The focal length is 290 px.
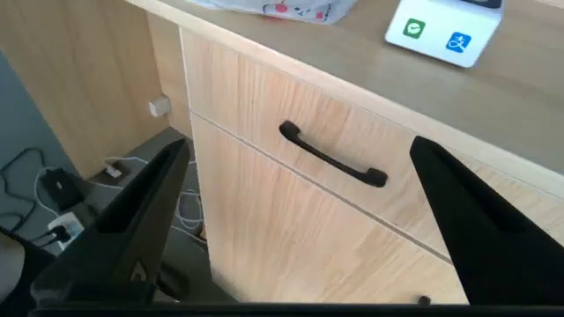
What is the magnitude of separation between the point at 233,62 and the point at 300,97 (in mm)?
85

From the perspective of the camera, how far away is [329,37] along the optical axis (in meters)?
0.311

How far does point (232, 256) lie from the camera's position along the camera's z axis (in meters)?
0.747

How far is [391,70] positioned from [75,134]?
1270 mm

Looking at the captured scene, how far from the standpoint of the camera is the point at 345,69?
0.272 m

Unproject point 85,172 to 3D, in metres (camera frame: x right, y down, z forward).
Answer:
(-0.867, 0.053, 1.279)

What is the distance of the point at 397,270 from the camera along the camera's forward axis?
0.394 meters

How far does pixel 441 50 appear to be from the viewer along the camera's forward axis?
0.296 m

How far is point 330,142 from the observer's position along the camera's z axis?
313mm

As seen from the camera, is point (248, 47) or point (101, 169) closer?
point (248, 47)

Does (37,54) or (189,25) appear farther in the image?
(37,54)

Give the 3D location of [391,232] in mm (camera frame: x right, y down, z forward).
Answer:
(137, 89, 351)

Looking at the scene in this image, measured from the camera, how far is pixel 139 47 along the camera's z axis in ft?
3.757

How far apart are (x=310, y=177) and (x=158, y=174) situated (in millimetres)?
285

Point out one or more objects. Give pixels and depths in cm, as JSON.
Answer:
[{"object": "black handle", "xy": [330, 158], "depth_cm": 32.5}, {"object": "scanner", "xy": [445, 32], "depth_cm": 28.6}]

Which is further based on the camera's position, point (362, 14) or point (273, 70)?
point (362, 14)

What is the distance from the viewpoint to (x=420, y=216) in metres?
0.310
